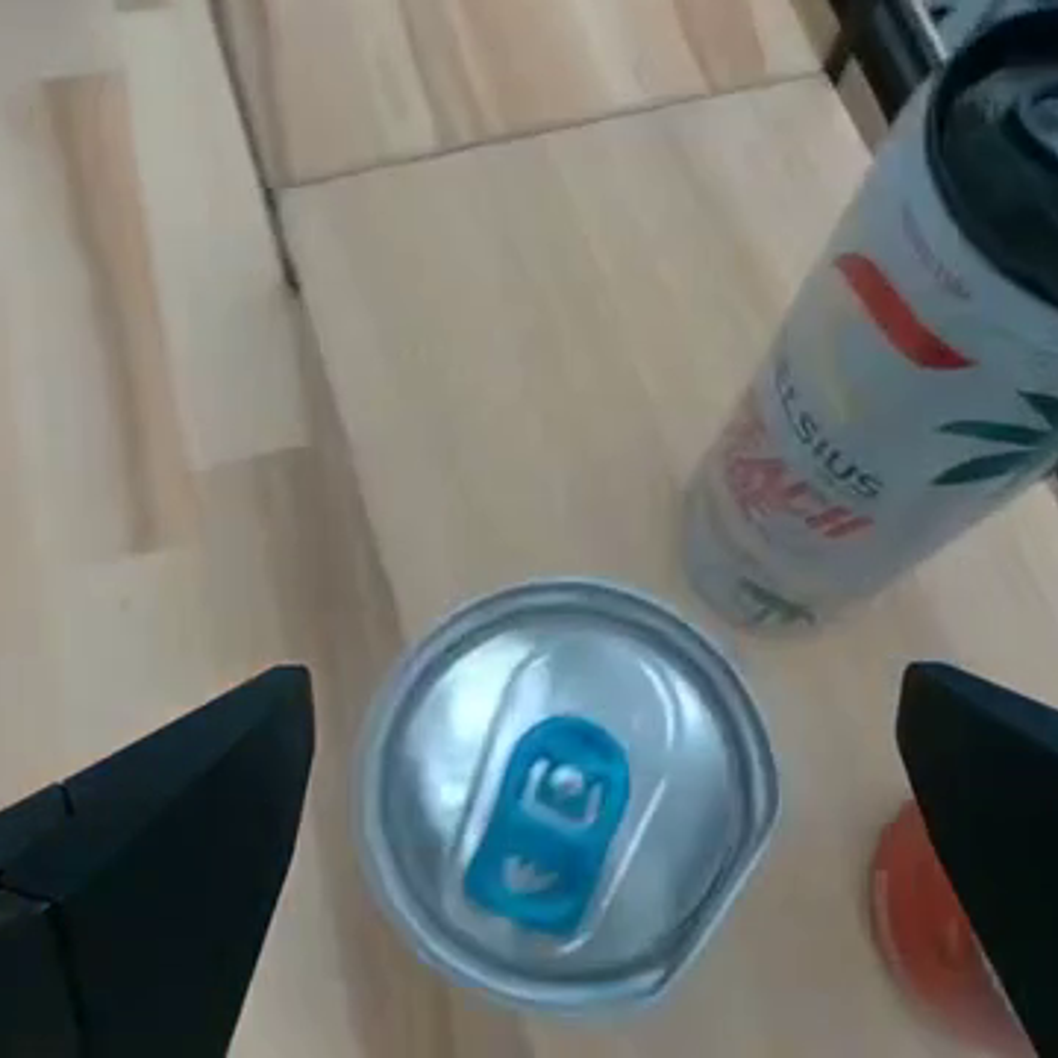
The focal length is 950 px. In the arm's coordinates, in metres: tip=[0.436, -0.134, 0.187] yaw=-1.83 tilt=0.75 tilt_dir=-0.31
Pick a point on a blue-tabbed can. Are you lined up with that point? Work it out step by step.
Blue-tabbed can: at (565, 800)
Where the gripper would land if lowered straight down: (609, 718)
Error right in the image ≈ -0.005 m
Error up in the image ≈ -0.011 m
Image right, in the arm's axes = (cos(yaw), sin(yaw)) = (cos(-1.83), sin(-1.83)) = (-0.256, -0.967)
Image up, in the arm's axes = (-sin(yaw), cos(yaw)) = (0.967, -0.256)
Move = error right × image right + error up × image up = -0.005 × (-0.256, -0.967) + (-0.011) × (0.967, -0.256) = (-0.009, 0.008) m
Target = tip + move = (0.436, -0.134) + (-0.009, 0.008) = (0.427, -0.126) m
Distance to move = √((-0.009)² + 0.008²) = 0.012 m
Lined up (within 0.02 m)? 0.012 < 0.02, so yes
